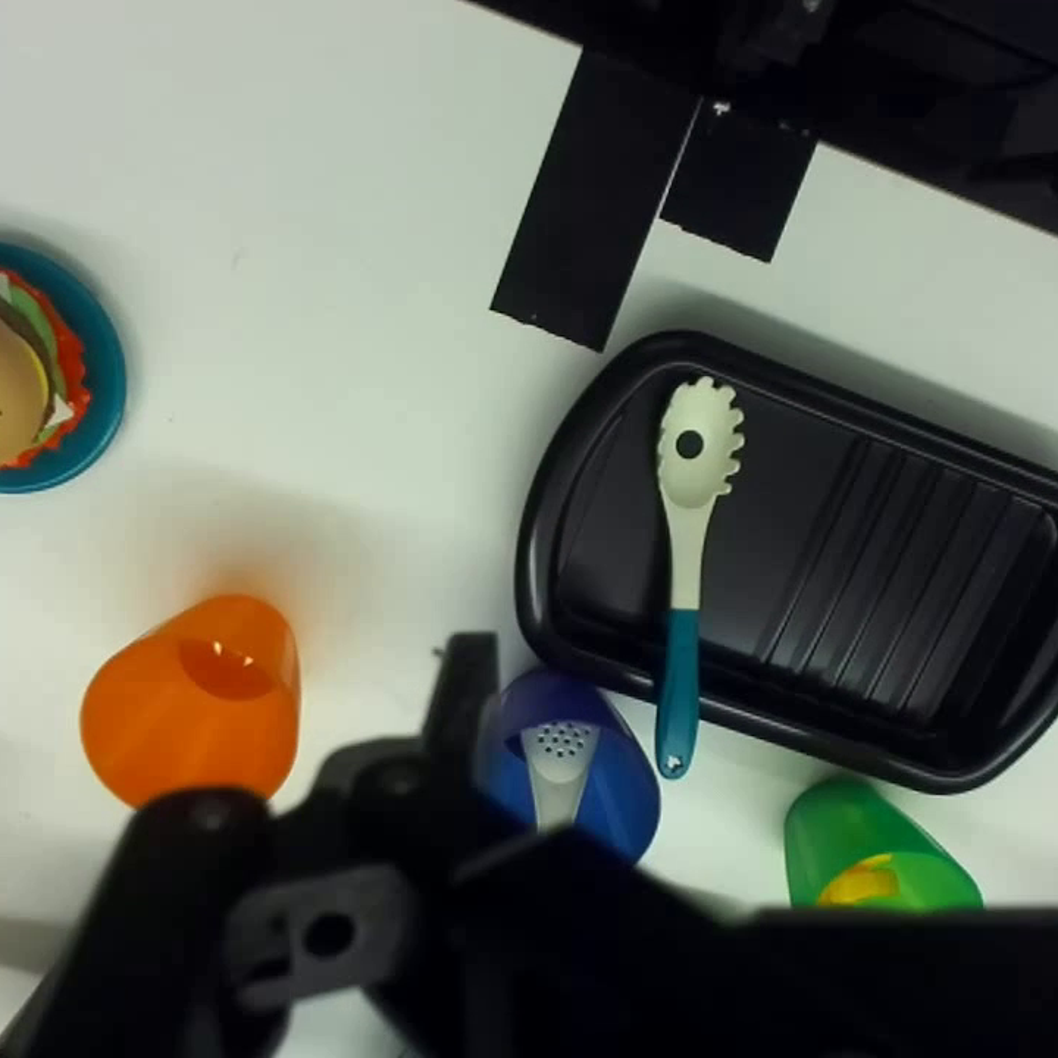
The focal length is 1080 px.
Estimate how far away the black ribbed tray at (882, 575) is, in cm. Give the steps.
Real size ≈ 15.0 cm
Edges: (748, 732), (877, 404)
Size in pixels = sqrt((877 - 748)^2 + (732 - 404)^2) = 352 px
Depth = focal length * real size / size in pixels = 1080 * 15.0 / 352 = 46.0 cm
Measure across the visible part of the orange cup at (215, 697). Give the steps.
Real size ≈ 7.9 cm
Edges: (81, 707), (301, 691)
Size in pixels = sqrt((301 - 81)^2 + (707 - 691)^2) = 221 px
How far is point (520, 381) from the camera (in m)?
0.450
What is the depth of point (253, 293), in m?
0.434
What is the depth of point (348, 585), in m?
0.470
